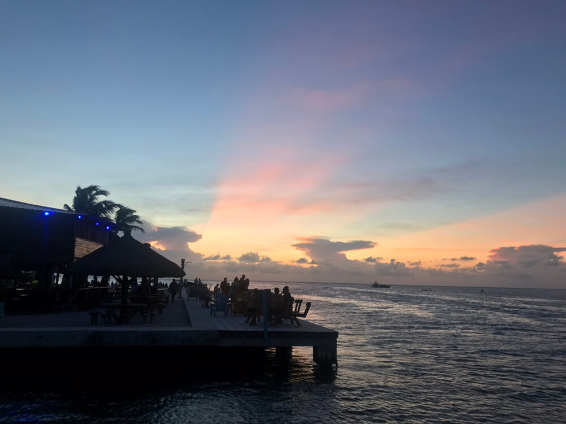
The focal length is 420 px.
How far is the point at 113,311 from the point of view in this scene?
1582cm

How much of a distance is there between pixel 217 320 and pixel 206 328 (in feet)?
10.7

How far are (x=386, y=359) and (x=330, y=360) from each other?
597cm

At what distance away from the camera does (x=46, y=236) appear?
2569 cm

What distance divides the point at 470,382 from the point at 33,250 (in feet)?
79.4

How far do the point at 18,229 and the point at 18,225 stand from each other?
9.6 inches

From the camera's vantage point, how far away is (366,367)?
60.5 ft

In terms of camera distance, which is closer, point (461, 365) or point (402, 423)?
point (402, 423)

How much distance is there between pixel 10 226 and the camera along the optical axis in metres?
25.2

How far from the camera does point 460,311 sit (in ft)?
226

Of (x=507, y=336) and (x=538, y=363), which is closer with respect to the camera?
(x=538, y=363)

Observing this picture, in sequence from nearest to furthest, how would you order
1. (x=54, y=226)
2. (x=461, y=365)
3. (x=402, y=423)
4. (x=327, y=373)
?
1. (x=402, y=423)
2. (x=327, y=373)
3. (x=461, y=365)
4. (x=54, y=226)

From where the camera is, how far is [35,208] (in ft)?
90.6

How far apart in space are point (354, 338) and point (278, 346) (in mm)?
14511

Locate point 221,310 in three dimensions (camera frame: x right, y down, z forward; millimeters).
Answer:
(-2928, 4708, 20188)

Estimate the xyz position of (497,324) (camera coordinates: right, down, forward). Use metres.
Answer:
(23.25, 12.16, 45.84)

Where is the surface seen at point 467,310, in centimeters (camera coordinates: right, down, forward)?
(3158, 1678, 7238)

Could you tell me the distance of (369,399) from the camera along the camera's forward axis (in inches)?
528

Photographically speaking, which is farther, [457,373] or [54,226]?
[54,226]

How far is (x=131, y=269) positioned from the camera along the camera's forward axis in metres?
15.1

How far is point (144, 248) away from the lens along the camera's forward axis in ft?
53.6

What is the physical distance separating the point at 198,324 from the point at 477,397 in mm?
10093

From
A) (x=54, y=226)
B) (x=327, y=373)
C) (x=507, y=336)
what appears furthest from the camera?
(x=507, y=336)
